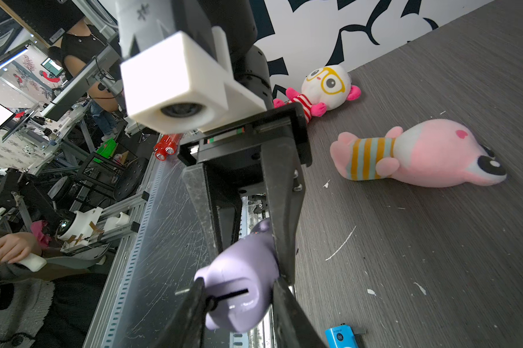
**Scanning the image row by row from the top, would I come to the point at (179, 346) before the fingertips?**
no

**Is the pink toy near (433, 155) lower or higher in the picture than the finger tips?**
higher

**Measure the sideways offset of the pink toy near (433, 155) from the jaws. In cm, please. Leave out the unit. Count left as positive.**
-26.0

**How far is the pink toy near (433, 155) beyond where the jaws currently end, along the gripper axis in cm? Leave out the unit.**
19.3

